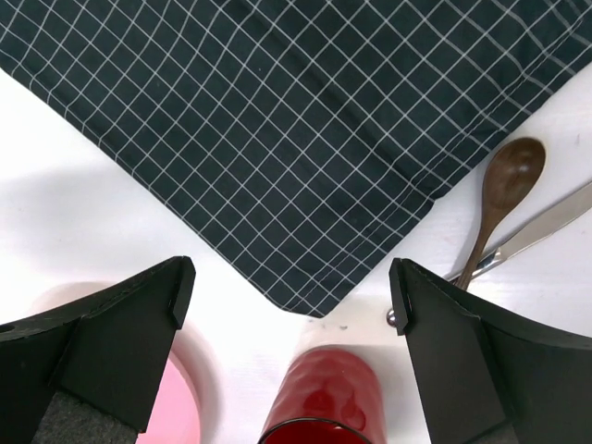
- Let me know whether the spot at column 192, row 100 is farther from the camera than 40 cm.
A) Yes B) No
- B) No
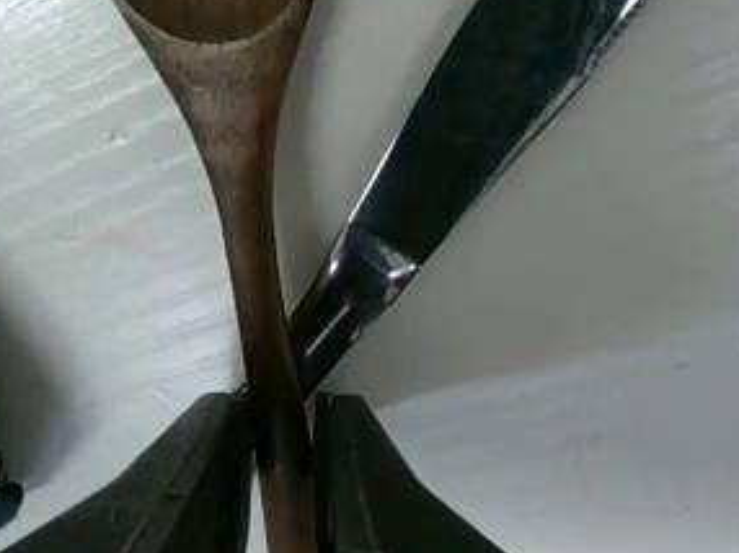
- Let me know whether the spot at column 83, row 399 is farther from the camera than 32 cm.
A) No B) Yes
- A) No
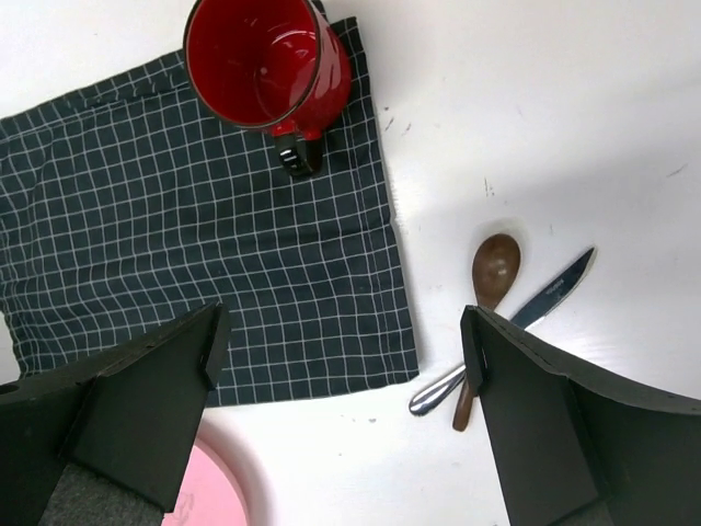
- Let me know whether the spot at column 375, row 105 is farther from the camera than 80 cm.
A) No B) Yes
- A) No
